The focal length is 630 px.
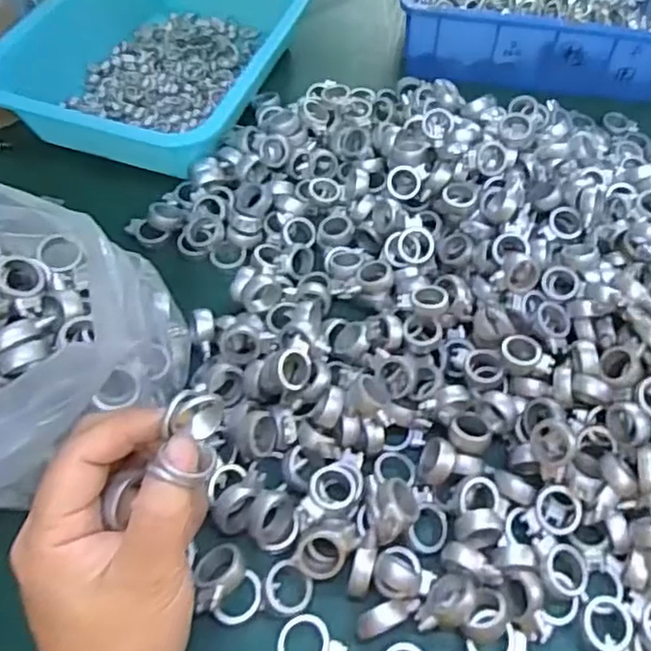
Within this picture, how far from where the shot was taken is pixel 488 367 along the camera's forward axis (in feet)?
1.364

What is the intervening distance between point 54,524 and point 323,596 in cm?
15.9

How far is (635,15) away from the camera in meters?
0.585

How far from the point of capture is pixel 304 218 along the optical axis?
486 millimetres

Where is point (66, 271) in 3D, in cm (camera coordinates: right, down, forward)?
(-14.8, -3.5, 39.6)

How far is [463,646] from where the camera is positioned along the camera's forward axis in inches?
13.97

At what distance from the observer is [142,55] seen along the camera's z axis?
0.578 metres

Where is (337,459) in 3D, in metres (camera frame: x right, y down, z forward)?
(0.010, 0.076, 0.392)

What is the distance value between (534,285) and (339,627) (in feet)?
0.752

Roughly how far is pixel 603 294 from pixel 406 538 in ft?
0.623

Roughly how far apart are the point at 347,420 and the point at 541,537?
128mm

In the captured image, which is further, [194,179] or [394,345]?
[194,179]

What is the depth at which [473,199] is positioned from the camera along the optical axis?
440mm

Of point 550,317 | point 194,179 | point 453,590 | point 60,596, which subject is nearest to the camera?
point 60,596

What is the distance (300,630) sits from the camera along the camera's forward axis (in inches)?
14.20

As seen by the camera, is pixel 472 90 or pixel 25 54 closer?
pixel 25 54

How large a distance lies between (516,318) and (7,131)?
0.425 metres

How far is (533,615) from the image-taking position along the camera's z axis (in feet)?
1.133

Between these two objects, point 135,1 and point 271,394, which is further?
point 135,1

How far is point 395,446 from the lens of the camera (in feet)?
1.329

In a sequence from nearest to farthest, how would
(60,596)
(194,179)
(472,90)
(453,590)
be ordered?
(60,596), (453,590), (194,179), (472,90)

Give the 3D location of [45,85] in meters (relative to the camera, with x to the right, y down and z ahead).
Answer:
(-0.225, -0.198, 0.530)

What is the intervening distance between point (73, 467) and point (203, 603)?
5.09 inches
